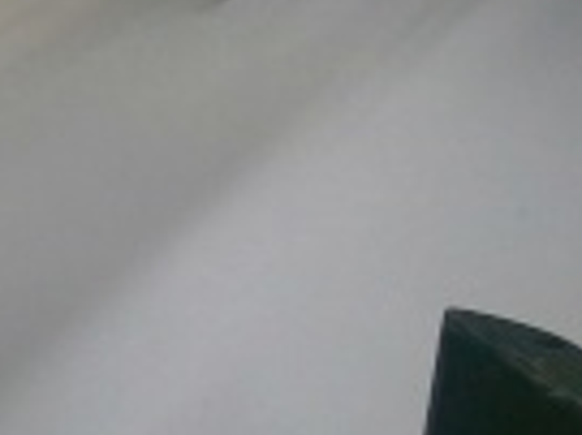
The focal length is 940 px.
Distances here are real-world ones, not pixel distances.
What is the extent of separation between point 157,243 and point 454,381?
0.151m

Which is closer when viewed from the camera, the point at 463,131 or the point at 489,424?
the point at 489,424

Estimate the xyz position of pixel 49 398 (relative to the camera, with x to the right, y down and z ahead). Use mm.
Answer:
(-54, 41, 205)

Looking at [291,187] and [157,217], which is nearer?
[157,217]

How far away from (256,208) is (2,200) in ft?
0.227

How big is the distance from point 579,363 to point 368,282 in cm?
15.8

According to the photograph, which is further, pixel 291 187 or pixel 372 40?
pixel 372 40

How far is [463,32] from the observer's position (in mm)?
344

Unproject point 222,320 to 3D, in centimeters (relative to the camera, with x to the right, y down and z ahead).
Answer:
(-1.7, 2.6, 23.4)

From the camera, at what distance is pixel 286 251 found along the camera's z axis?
0.255 meters

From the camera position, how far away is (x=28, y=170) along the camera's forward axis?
0.826ft

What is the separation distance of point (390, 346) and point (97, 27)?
0.140m

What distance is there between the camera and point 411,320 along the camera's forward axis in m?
0.249

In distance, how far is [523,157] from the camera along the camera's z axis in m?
0.305

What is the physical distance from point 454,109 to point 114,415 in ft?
0.516

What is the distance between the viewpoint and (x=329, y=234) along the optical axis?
0.263m

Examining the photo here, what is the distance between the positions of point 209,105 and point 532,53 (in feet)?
0.381

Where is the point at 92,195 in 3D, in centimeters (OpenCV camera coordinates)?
(-5.3, -0.6, 25.2)

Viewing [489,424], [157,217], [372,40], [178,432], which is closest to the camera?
[489,424]

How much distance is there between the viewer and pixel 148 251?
242 mm

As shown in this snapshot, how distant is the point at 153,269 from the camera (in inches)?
9.40

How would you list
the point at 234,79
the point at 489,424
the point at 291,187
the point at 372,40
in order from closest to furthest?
the point at 489,424 < the point at 291,187 < the point at 234,79 < the point at 372,40

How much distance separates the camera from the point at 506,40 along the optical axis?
345 mm
